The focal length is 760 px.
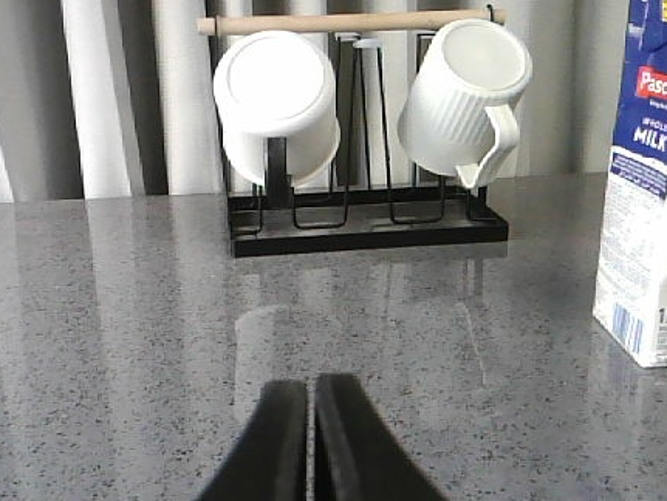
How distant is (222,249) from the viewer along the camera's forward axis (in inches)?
23.65

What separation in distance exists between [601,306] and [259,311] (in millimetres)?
211

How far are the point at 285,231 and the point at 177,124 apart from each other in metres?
0.201

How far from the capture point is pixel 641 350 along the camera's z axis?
16.17 inches

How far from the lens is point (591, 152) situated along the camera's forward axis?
835 mm

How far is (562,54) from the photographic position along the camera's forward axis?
31.69 inches

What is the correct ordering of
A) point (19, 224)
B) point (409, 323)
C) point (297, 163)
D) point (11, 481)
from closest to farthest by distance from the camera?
point (11, 481) → point (409, 323) → point (297, 163) → point (19, 224)

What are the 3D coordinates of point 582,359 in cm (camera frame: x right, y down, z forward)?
(13.7, 6.0, 42.1)

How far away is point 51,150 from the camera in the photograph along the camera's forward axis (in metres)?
0.759

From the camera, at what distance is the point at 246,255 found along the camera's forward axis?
0.587 metres

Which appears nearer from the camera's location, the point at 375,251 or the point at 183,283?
the point at 183,283

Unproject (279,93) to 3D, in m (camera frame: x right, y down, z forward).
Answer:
(-0.038, -0.109, 0.524)

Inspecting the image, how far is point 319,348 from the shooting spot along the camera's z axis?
438 millimetres

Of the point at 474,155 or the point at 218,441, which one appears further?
the point at 474,155

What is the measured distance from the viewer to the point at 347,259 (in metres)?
0.578

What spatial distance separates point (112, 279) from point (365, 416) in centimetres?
48.0

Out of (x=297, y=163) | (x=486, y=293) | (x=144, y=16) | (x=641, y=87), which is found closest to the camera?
(x=641, y=87)

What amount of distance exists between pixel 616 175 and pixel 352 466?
38.1cm

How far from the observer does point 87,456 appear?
1.124 ft

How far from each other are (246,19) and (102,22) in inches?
7.34

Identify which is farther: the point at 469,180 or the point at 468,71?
the point at 469,180

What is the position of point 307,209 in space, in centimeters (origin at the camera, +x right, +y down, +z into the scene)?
(-2.4, -3.7, 68.5)

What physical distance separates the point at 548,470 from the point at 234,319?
222mm
